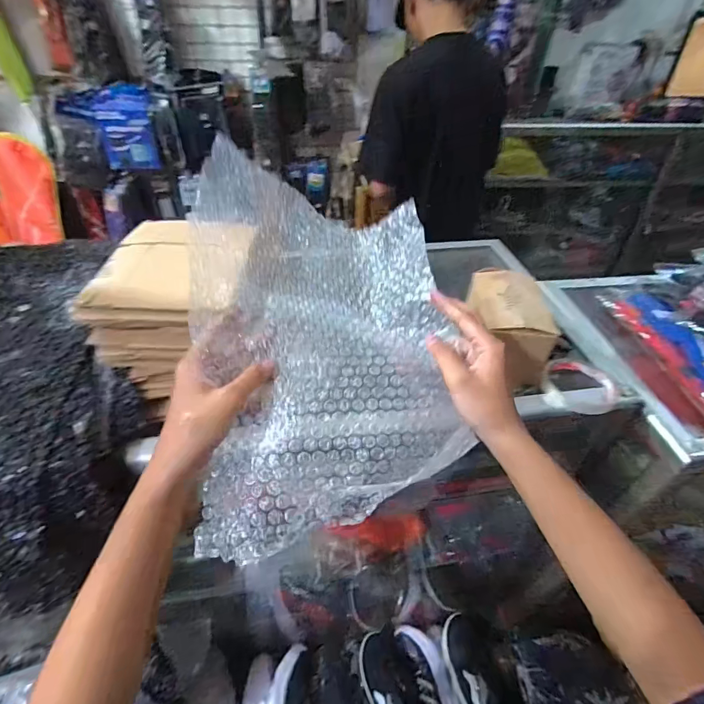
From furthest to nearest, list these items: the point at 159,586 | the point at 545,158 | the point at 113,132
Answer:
the point at 545,158, the point at 113,132, the point at 159,586

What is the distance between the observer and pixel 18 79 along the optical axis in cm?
155.2

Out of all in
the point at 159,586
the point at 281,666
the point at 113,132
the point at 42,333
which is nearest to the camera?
the point at 159,586

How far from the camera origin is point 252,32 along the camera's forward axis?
1.61 meters

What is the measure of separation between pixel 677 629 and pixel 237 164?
6.302 ft

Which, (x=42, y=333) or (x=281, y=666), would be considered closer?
(x=42, y=333)

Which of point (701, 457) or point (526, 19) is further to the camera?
point (526, 19)

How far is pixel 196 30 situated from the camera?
61.95 inches

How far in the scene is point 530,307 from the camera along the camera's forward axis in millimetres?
538

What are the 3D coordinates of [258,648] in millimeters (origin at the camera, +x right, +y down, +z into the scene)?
(-210, 665, 931)

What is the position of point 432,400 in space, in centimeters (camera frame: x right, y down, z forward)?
(7.2, 4.3, 37.2)

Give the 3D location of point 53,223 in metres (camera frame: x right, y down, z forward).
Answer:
(-1.182, -0.508, 1.641)

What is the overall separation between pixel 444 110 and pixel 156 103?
109.8cm

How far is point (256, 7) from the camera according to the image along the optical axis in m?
1.56

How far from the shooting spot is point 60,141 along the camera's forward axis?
156.3 centimetres

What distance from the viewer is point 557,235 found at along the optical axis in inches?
84.67

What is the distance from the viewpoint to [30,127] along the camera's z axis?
162.6 cm

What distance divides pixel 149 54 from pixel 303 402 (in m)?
1.82

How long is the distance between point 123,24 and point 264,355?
1812 mm

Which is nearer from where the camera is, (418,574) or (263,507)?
(263,507)

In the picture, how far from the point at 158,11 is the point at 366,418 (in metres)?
1.85

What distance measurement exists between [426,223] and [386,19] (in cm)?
99.2

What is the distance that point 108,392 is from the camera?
0.44 metres
